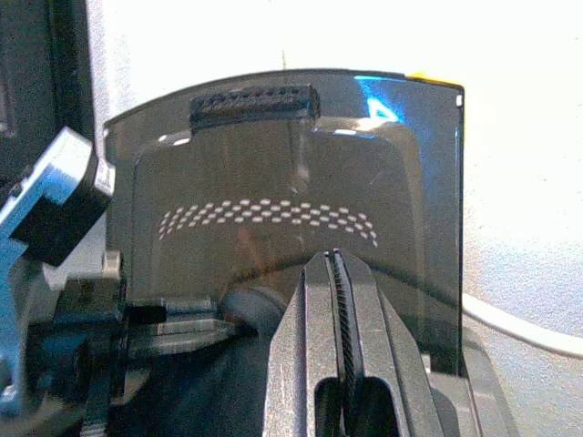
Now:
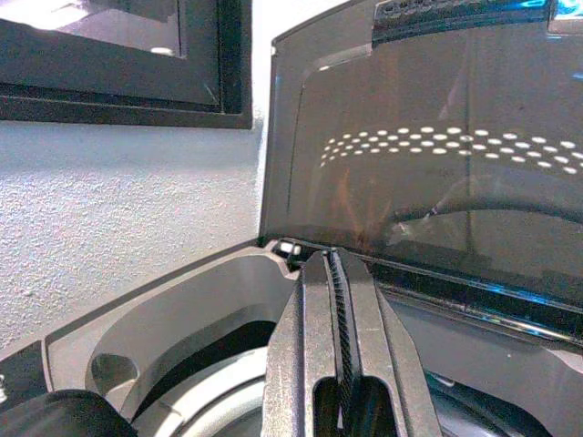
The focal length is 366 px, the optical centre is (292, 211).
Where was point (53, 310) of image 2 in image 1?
out of view
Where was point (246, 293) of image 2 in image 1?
hidden
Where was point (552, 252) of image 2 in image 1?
hidden
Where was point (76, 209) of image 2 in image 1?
out of view
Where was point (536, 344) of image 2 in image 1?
hidden
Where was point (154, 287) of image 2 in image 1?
out of view
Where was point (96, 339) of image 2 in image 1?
out of view
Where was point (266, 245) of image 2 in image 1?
hidden
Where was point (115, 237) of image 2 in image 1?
out of view
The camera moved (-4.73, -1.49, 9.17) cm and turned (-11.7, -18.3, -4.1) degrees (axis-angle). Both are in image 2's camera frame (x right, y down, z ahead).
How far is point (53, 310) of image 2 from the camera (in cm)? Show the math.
In image 1: out of view, so can't triangulate
Estimated depth ≈ 42.9 cm
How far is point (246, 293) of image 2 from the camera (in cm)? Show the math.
In image 1: hidden, so can't triangulate
Estimated depth ≈ 43.1 cm
